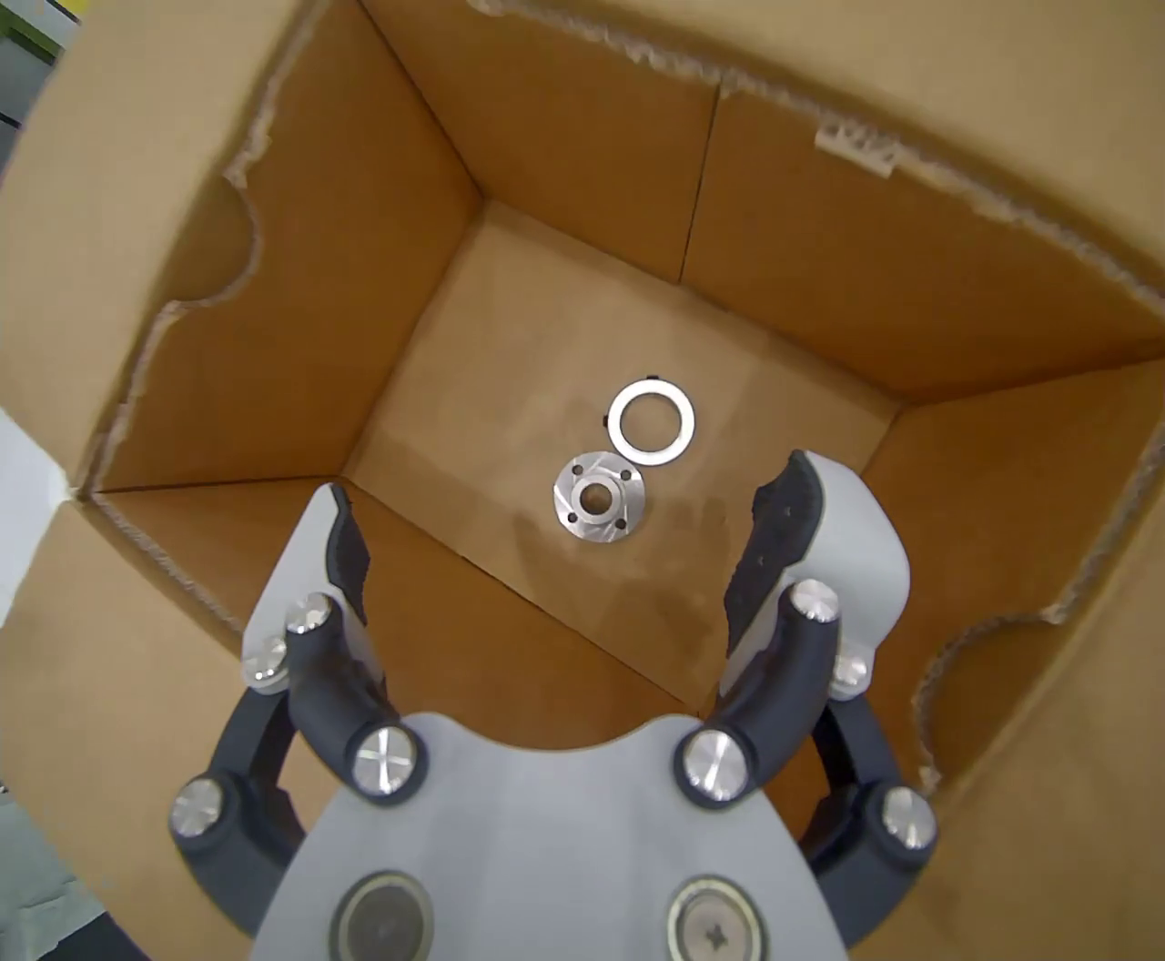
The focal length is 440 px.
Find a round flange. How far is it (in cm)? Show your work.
Location: (601, 495)
Edges: (553, 496), (644, 496)
Apparent size = 644 - 553 = 91 px
Actual size ≈ 5.7 cm
Depth = focal length * actual size / apparent size = 440 * 5.7 / 91 = 27.6 cm
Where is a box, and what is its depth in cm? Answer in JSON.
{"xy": [390, 248], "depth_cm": 23.9}
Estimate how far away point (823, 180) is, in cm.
12.6
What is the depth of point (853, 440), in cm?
24.5
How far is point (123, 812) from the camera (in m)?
0.14
